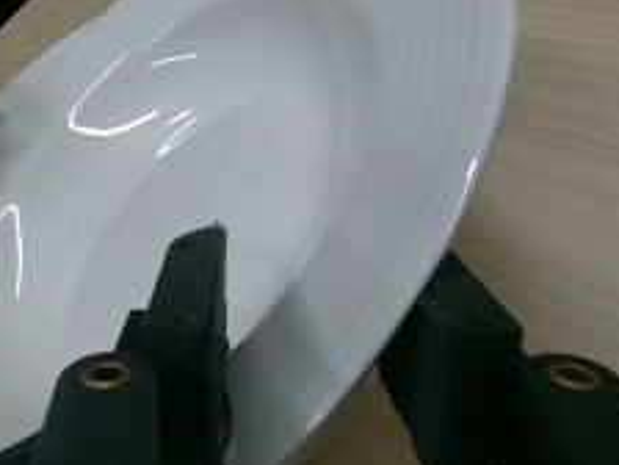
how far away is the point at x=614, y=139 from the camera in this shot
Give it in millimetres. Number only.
179
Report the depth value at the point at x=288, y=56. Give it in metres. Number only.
0.187
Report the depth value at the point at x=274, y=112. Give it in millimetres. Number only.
189
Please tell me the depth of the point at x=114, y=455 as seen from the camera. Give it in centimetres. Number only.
5.5
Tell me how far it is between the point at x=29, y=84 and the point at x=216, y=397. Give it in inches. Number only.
8.1
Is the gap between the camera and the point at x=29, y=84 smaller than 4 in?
no
